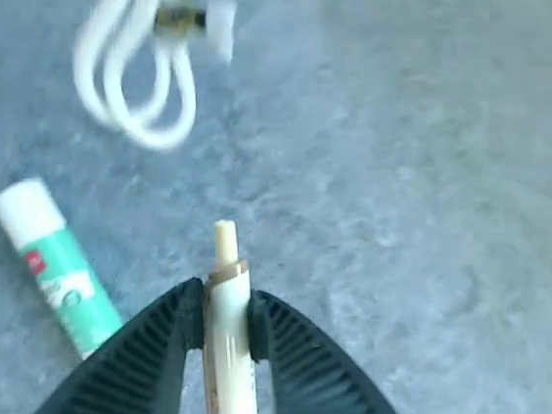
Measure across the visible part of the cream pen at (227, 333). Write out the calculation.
Actual size ≈ 1.2 cm
Edge pixels: (204, 335), (247, 332)
Apparent size = √((247 − 204)² + (335 − 332)²) = 43 px
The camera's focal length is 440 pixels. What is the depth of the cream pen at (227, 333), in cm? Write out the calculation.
Depth = focal length × actual size / apparent size = 440 × 1.2 / 43 = 12.3 cm
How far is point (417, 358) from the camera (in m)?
0.22
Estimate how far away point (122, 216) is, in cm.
19.5
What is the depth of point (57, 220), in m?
0.17
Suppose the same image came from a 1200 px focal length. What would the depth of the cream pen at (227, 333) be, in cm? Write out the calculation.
Depth = focal length × actual size / apparent size = 1200 × 1.2 / 43 = 33.5 cm
